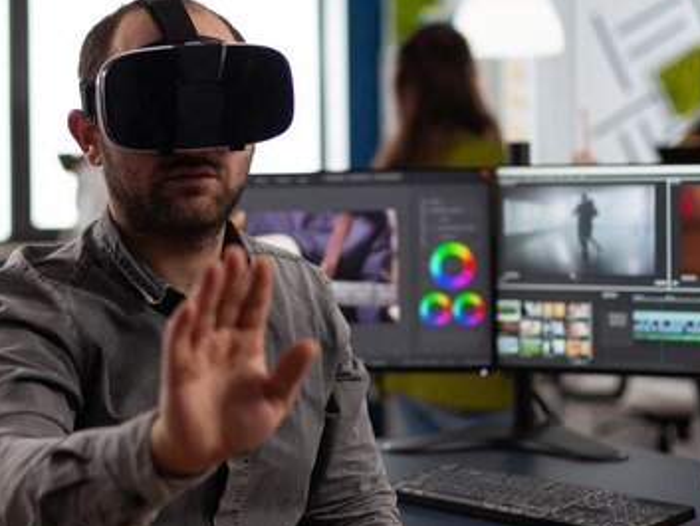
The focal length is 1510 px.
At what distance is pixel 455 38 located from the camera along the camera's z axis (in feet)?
11.7

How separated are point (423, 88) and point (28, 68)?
3.51m

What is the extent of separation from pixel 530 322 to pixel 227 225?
3.10 feet

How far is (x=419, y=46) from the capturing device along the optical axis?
357 centimetres

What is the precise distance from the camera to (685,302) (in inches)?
93.0

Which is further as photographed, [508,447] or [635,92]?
[635,92]

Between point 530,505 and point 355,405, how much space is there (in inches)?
17.2

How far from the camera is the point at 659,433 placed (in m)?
5.05

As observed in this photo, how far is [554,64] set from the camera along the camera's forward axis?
618cm

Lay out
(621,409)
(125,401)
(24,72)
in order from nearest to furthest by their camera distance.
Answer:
(125,401) → (621,409) → (24,72)

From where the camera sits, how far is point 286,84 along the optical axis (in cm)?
153

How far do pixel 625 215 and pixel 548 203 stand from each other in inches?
5.2

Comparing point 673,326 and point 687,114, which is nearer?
point 673,326

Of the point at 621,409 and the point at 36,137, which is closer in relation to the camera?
the point at 621,409

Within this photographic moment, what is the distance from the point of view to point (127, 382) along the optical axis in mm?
1472

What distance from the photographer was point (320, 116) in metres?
7.27

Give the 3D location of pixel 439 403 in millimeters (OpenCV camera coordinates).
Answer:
(192, 303, 3267)

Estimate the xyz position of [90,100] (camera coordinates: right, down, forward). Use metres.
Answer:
(-0.26, -0.16, 1.49)

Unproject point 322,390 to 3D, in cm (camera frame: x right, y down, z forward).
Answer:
(-3, 14, 163)

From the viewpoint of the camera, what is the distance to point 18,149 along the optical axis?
6.61m

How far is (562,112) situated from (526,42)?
148 centimetres

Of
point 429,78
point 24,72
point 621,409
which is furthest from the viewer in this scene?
point 24,72

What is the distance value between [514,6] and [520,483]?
282cm
